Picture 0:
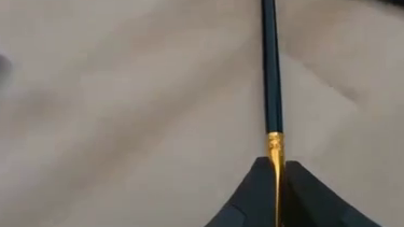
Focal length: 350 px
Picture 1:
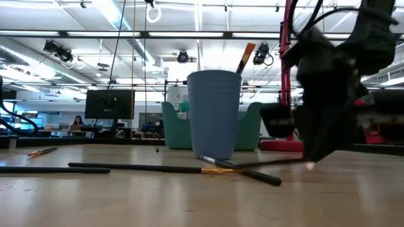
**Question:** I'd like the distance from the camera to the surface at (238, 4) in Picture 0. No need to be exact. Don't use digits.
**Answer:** Sixteen centimetres.

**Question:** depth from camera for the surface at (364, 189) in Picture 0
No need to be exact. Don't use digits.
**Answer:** Eleven centimetres.

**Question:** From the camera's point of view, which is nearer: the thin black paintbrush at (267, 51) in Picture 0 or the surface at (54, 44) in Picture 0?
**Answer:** The thin black paintbrush at (267, 51) in Picture 0.

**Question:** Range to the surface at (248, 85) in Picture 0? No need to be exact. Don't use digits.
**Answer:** Fourteen centimetres.

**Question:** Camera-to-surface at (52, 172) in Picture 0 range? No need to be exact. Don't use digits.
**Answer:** Twelve centimetres.

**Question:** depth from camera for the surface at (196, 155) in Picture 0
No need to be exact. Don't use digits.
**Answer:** Twelve centimetres.

